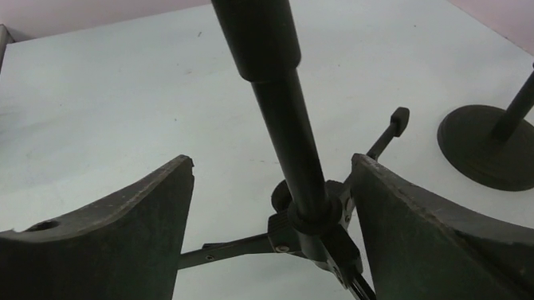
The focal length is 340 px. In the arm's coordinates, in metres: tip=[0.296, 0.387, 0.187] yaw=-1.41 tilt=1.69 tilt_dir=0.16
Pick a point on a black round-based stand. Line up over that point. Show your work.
Black round-based stand: at (507, 165)
Spot straight below the gripper: (271, 161)
Offset right in the picture ≈ 0.236 m
Offset up in the picture ≈ 0.119 m
Picture right, in the arm's axes = (cos(yaw), sin(yaw)) = (cos(-1.41), sin(-1.41)) = (0.160, -0.987)
Picture up, in the arm's axes = (-sin(yaw), cos(yaw)) = (0.987, 0.160)
Move = offset right × picture right + offset up × picture up = 0.236 × (0.160, -0.987) + 0.119 × (0.987, 0.160) = (0.155, -0.214) m
Target = tip + move = (0.296, 0.387) + (0.155, -0.214) = (0.451, 0.173) m
Length of the move = √(0.155² + (-0.214)²) = 0.264 m
Lined up already (within 0.02 m)? 0.264 ≥ 0.02, so no
